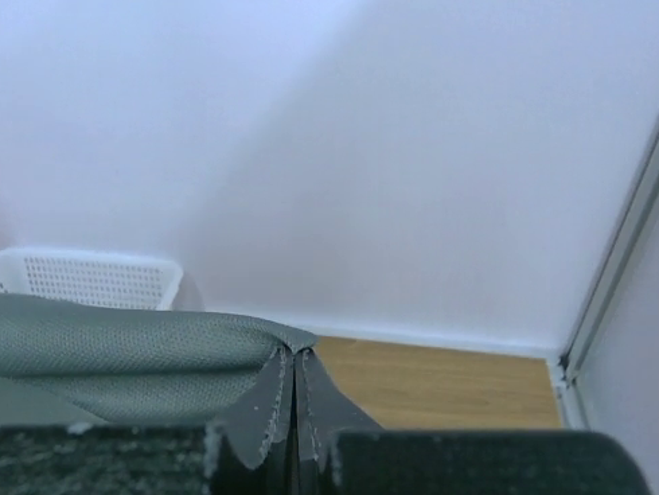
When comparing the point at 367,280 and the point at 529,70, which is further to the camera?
the point at 367,280

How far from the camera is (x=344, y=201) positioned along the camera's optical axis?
76.4 cm

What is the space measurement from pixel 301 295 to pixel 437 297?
223mm

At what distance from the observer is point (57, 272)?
0.900 m

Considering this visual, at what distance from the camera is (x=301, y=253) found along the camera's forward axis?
837 mm

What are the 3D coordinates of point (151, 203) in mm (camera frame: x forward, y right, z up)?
(813, -280, 72)

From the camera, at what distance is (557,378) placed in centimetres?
79.2

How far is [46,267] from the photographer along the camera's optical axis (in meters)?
0.896

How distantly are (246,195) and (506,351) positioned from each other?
0.473m

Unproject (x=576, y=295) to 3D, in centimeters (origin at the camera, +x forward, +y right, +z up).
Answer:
(82.7, 37.7, -7.1)

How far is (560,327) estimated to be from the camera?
2.857ft

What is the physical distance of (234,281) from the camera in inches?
35.26

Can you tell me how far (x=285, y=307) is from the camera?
0.917 meters

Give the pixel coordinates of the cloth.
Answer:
(63,353)

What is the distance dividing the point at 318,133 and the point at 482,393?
1.386 ft

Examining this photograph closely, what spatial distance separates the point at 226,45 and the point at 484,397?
574 mm

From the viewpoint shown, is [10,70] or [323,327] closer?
[10,70]
